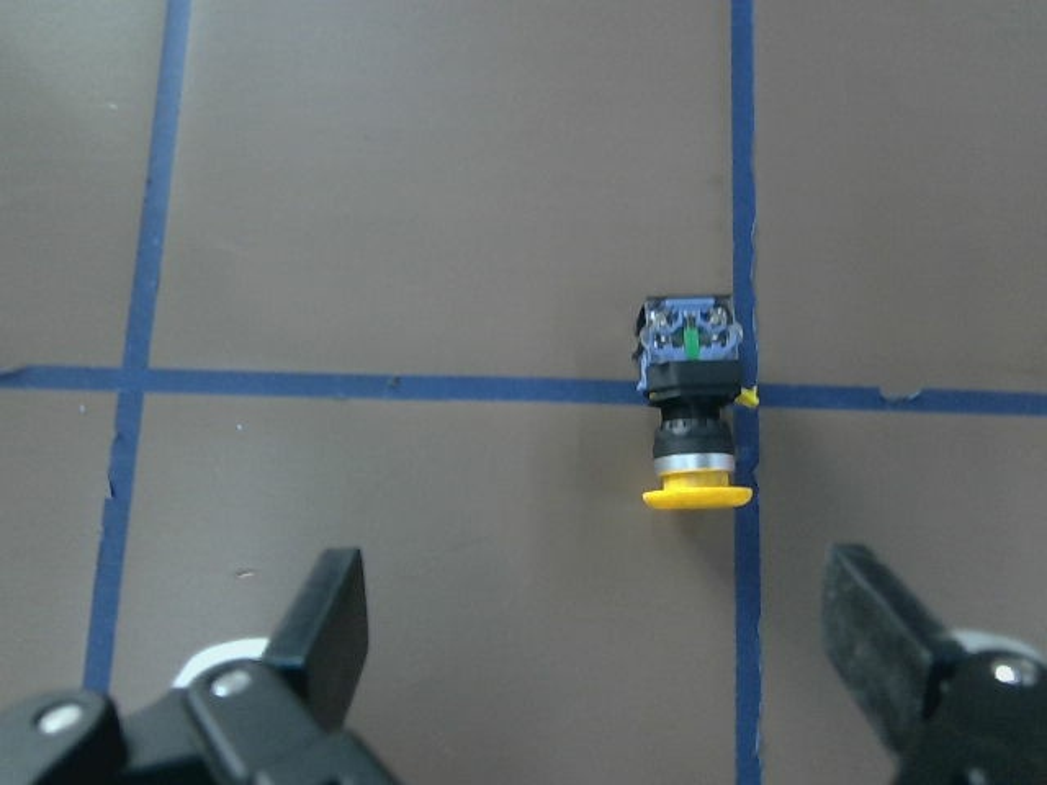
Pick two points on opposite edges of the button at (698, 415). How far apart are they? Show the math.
Actual size ≈ 7.7 cm
Edge pixels: (690, 296), (705, 510)
Size in the image = √((705 - 690)² + (510 - 296)²) = 215 px
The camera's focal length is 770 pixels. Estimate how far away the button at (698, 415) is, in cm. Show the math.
Depth = focal length · actual size / size in the image = 770 · 7.7 / 215 = 27.6 cm
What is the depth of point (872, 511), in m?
0.297
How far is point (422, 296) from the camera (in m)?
0.305
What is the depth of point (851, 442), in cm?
30.1
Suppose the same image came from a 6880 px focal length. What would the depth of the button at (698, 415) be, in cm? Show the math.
Depth = focal length · actual size / size in the image = 6880 · 7.7 / 215 = 246.4 cm
